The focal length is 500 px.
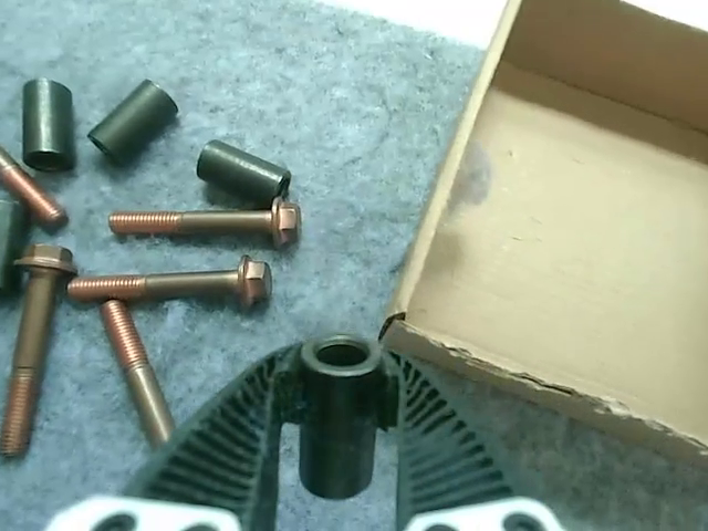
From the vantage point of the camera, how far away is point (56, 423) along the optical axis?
0.578ft

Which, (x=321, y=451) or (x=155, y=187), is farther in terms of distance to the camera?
(x=155, y=187)

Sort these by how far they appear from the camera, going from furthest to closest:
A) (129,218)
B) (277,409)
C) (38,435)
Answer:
1. (129,218)
2. (38,435)
3. (277,409)

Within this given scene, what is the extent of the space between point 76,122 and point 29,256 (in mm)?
67

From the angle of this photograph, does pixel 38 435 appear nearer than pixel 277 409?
No

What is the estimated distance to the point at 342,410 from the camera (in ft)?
0.359

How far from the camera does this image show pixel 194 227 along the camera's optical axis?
0.643 feet

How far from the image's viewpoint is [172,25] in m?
0.234

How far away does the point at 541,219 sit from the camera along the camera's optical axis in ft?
0.696

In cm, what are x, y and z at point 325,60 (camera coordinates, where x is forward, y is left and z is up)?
(23.4, 1.9, 9.6)

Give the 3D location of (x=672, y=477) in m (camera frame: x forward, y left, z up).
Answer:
(0.184, -0.113, -0.078)

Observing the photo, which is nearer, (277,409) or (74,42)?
(277,409)

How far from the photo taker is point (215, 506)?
78 millimetres

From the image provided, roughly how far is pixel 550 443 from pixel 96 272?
18.4 centimetres

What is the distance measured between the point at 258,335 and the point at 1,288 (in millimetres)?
93

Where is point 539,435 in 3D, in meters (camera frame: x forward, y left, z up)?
(0.186, -0.064, -0.063)

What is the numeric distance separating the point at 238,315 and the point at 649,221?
17.7cm

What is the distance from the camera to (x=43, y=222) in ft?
0.653

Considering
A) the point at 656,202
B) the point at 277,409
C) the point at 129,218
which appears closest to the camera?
the point at 277,409

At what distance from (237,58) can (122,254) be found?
104 millimetres

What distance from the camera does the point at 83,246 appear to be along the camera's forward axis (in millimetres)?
198

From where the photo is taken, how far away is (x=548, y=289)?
0.203m

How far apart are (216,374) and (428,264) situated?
0.302ft
